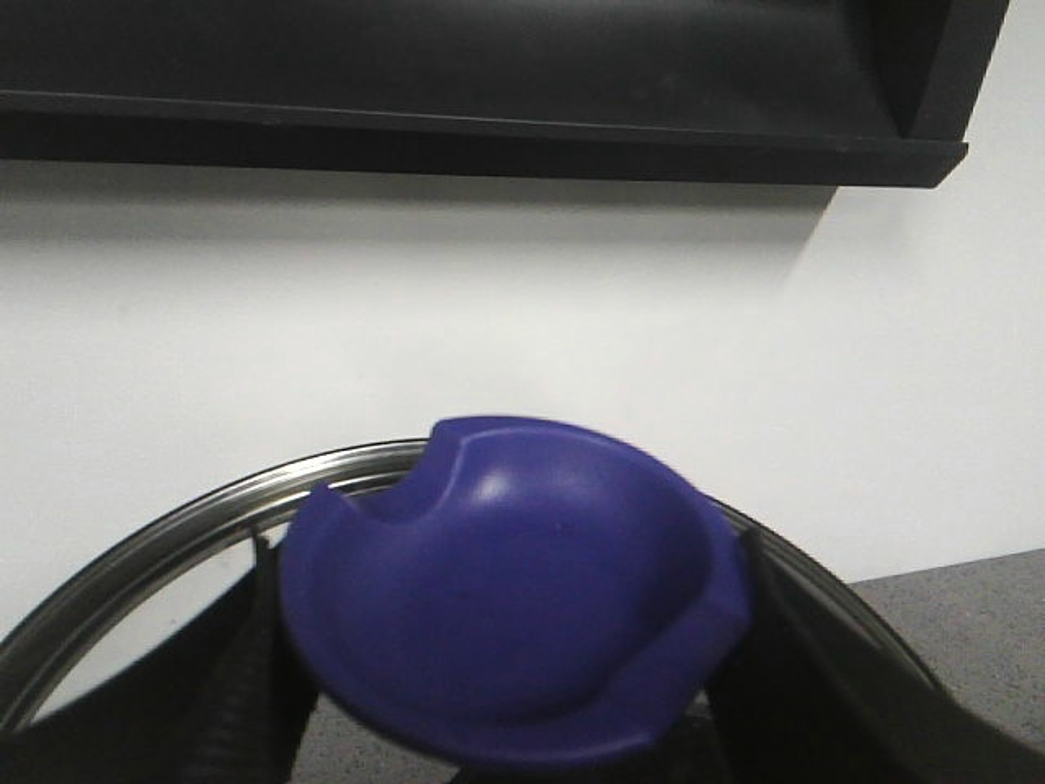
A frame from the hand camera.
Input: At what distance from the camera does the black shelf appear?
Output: ~0.381m
